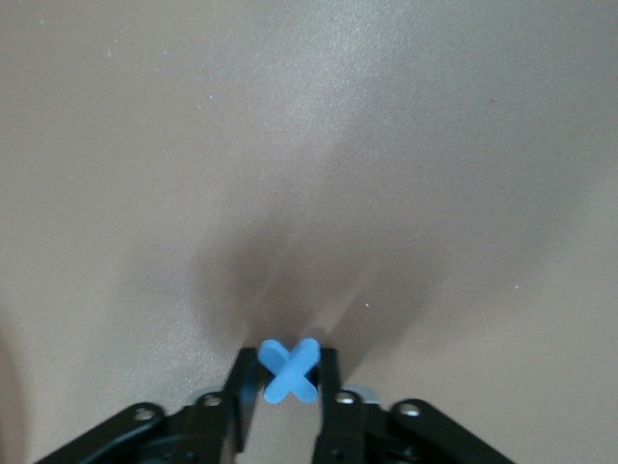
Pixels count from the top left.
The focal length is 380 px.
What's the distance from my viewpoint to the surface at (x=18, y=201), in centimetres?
around 15.1 centimetres

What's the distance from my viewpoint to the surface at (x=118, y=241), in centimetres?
around 15.3 centimetres

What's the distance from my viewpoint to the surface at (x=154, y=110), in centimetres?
around 14.6 centimetres

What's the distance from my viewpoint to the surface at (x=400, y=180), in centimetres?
around 14.8 centimetres

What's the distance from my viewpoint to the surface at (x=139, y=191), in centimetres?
around 15.0 centimetres

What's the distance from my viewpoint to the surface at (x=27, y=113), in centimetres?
around 14.7 centimetres

